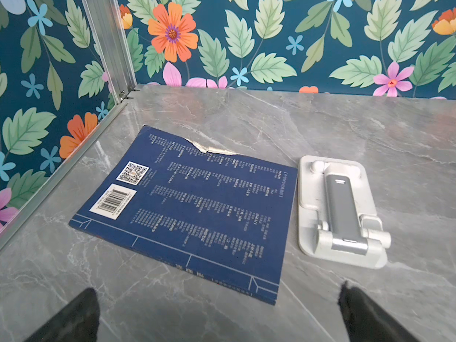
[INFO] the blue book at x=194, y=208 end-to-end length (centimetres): 18.4
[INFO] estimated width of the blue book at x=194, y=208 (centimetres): 12.0
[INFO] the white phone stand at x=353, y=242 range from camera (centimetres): 18.2
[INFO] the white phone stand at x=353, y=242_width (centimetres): 6.7
